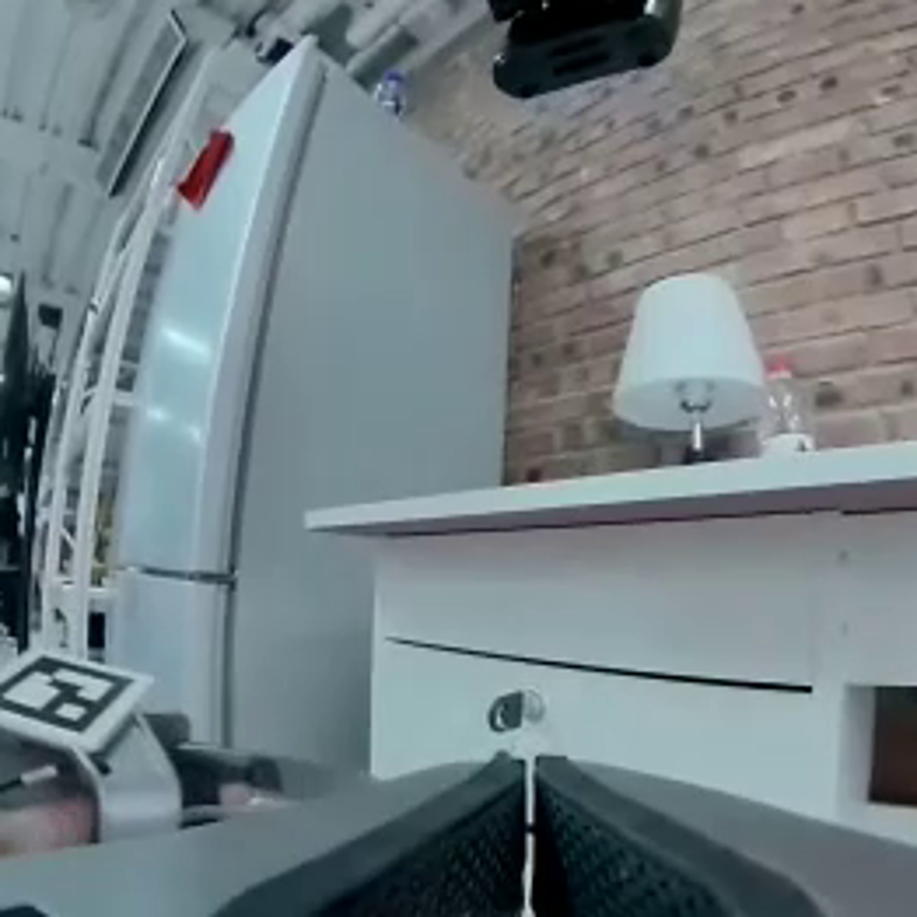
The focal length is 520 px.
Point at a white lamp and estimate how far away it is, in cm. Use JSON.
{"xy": [691, 369], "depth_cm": 59.9}
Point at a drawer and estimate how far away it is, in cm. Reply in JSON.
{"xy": [722, 736], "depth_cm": 23.4}
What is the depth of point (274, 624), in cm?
59.6
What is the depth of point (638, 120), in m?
0.97
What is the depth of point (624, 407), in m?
0.73
